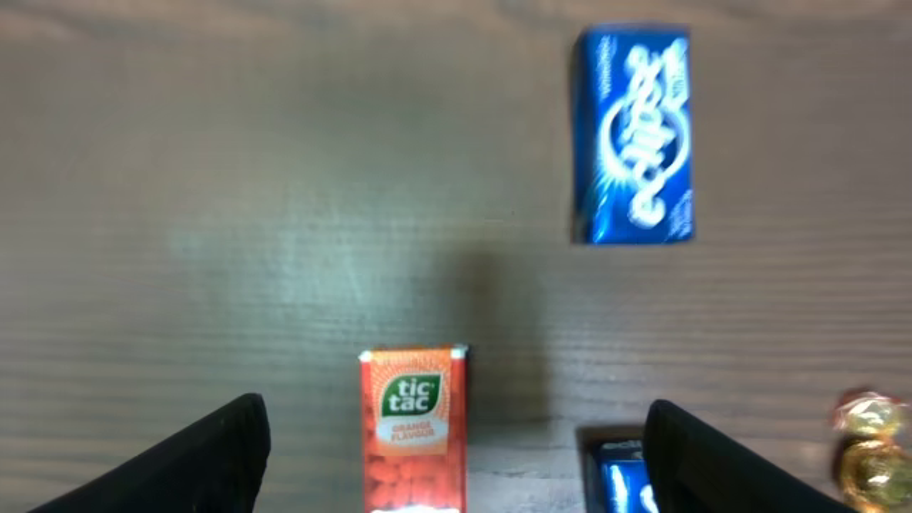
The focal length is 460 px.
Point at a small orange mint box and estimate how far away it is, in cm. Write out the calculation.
Pixel: (413, 378)
Endpoints: (362, 429), (465, 429)
Size in the image = 465 - 362 = 103 px
Real size ≈ 3.8 cm
Depth = focal length * real size / size in the image = 460 * 3.8 / 103 = 17.0 cm
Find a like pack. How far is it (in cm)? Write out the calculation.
Pixel: (631, 80)
Endpoints: (629, 27), (635, 243)
Size in the image = sqrt((635 - 629)^2 + (243 - 27)^2) = 216 px
Real size ≈ 7.9 cm
Depth = focal length * real size / size in the image = 460 * 7.9 / 216 = 16.8 cm
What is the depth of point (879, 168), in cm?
18.8
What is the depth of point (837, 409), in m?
0.181
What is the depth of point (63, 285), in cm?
17.6
